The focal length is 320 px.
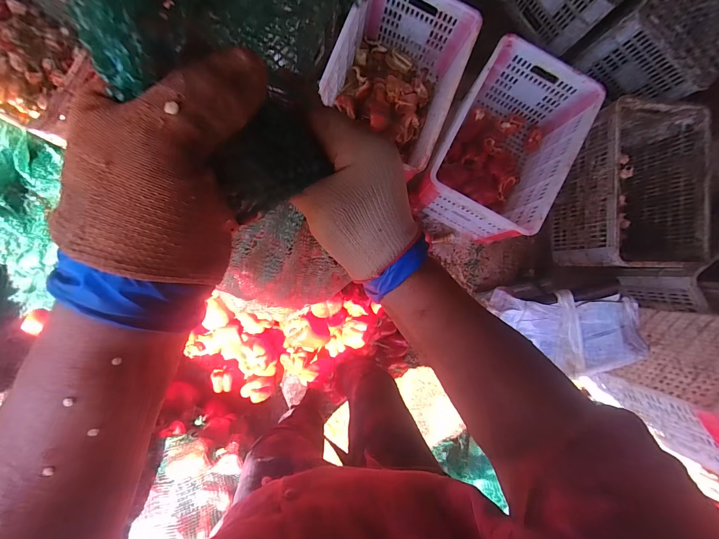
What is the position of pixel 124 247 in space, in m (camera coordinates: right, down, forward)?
(-0.089, -0.008, 0.123)

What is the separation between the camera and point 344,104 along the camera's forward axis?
109.5 centimetres

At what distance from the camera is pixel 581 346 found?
95.0 cm

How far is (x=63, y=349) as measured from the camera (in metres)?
0.134

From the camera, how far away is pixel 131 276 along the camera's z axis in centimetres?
12.8

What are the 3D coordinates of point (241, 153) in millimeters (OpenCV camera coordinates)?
(-55, -54, 150)

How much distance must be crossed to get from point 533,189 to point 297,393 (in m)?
1.035

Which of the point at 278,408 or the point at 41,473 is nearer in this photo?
the point at 41,473

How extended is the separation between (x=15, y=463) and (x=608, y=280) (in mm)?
1368

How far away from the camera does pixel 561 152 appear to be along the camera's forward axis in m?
1.012

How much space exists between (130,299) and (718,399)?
1241 millimetres

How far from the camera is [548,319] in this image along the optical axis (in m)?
0.941

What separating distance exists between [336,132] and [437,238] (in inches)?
41.00

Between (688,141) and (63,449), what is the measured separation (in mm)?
1603

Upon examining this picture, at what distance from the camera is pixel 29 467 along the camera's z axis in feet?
0.466

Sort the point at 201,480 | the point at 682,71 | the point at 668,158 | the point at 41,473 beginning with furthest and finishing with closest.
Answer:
the point at 668,158, the point at 682,71, the point at 201,480, the point at 41,473

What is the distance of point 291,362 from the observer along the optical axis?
1052 millimetres

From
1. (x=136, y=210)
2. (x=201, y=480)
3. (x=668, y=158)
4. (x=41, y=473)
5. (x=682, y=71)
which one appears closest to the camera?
(x=136, y=210)

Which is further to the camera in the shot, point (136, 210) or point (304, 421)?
point (304, 421)

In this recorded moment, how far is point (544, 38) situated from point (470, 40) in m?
0.499

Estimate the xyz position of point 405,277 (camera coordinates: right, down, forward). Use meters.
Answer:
(0.030, 0.005, 0.211)

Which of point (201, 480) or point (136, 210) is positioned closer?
point (136, 210)

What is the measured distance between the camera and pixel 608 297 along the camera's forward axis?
94.8 cm
